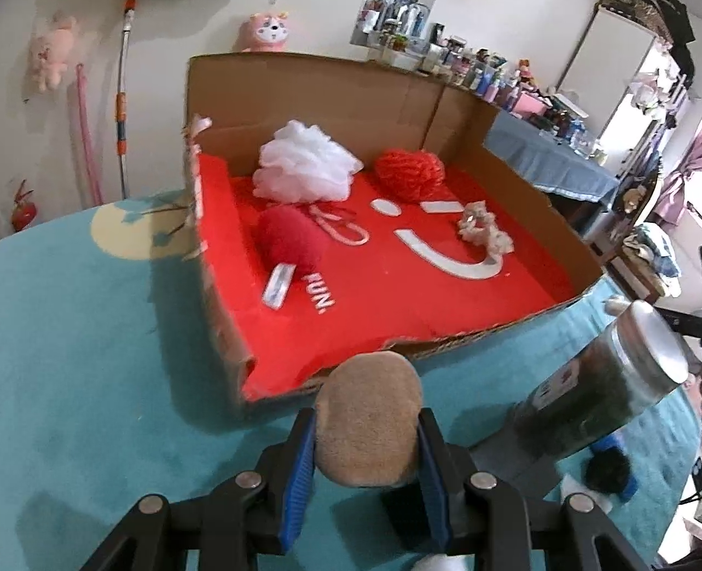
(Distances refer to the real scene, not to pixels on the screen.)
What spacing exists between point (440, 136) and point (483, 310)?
25.2cm

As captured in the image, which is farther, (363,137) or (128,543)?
(363,137)

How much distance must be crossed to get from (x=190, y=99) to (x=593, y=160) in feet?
5.705

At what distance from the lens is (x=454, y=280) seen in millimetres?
299

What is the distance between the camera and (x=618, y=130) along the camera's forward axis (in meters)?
1.297

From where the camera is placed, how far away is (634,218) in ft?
4.909

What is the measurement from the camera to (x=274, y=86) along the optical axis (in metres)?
0.278

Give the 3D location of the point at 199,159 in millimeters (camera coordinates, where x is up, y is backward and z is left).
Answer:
(122, -278, 142)

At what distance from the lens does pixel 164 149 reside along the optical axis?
3.534ft

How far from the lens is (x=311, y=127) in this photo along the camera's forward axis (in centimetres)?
31.0

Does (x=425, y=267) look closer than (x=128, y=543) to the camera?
No

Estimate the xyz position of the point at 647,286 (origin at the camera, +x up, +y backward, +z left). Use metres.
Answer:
(0.073, -1.427, -1.760)

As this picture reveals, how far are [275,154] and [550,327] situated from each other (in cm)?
31.5

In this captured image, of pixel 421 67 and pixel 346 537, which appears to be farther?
pixel 421 67

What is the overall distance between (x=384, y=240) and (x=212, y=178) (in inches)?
6.62

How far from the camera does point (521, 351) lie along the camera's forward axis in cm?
26.5

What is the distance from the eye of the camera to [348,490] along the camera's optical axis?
158 mm

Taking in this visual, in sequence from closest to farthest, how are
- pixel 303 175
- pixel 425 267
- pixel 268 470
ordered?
pixel 268 470, pixel 303 175, pixel 425 267

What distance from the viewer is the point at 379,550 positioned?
136 millimetres

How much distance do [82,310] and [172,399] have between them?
110 millimetres

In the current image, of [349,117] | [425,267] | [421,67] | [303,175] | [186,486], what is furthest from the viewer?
[421,67]

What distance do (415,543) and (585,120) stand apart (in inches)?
82.62

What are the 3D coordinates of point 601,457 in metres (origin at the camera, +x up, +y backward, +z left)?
(-0.129, -0.184, -0.199)
